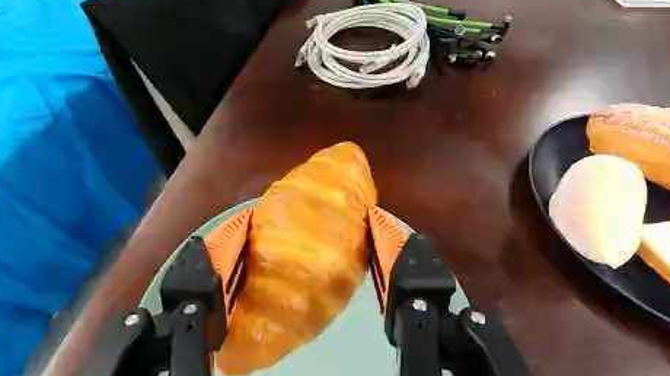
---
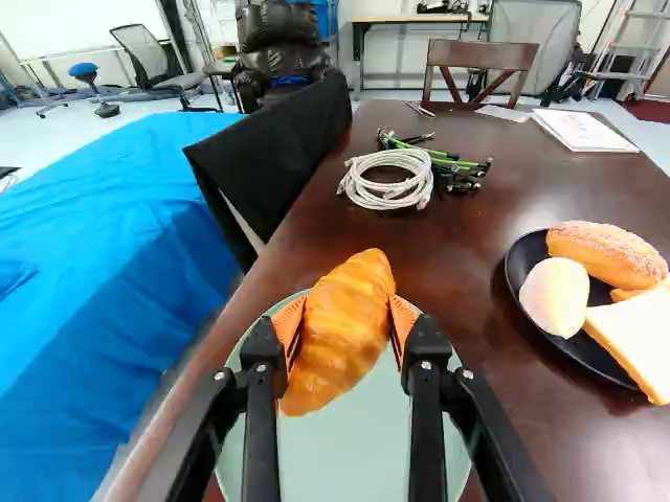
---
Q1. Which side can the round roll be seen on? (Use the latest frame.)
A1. right

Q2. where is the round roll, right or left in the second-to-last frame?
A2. right

